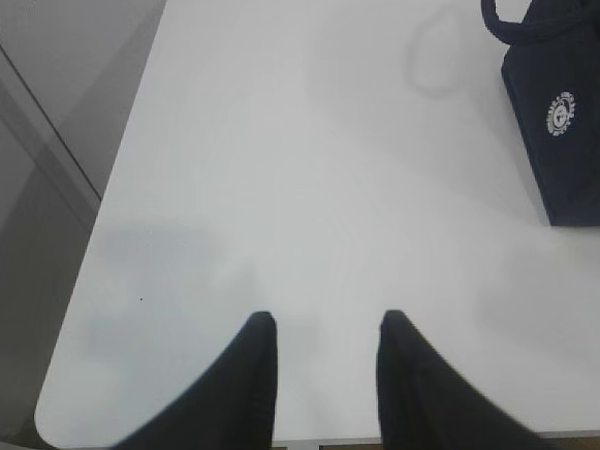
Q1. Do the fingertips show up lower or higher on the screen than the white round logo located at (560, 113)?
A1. lower

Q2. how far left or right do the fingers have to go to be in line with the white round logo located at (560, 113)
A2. 6.5 inches right

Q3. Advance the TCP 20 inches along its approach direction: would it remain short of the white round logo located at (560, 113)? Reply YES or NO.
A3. NO

